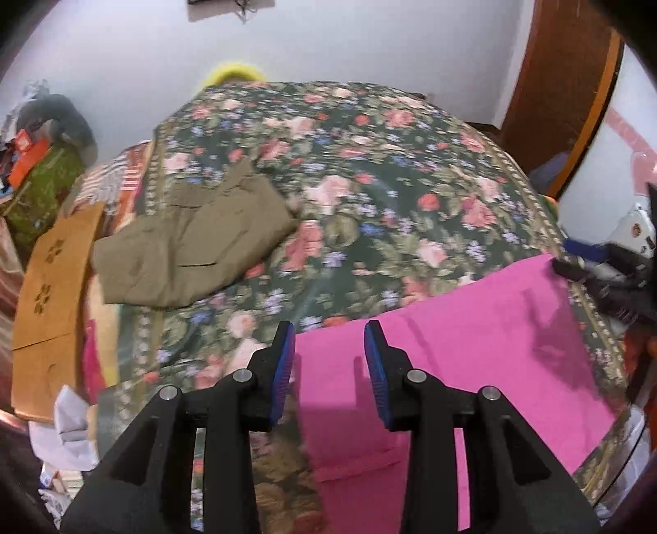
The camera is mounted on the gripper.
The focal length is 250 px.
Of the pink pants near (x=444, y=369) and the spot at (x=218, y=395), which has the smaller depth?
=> Should be the spot at (x=218, y=395).
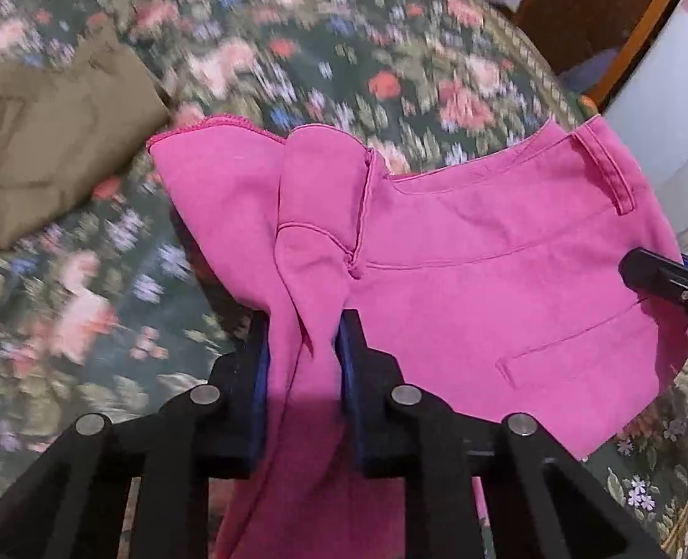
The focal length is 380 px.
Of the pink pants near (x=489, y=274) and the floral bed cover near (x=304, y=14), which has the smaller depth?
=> Should be the pink pants.
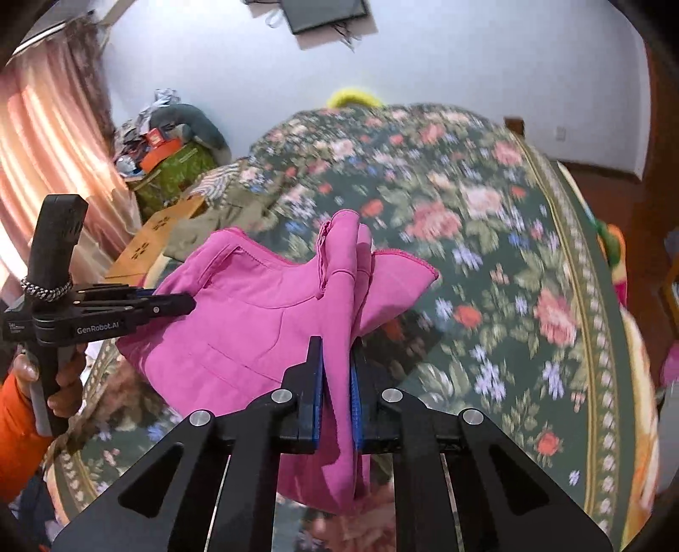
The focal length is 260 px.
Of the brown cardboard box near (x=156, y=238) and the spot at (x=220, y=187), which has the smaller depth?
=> Should be the brown cardboard box near (x=156, y=238).
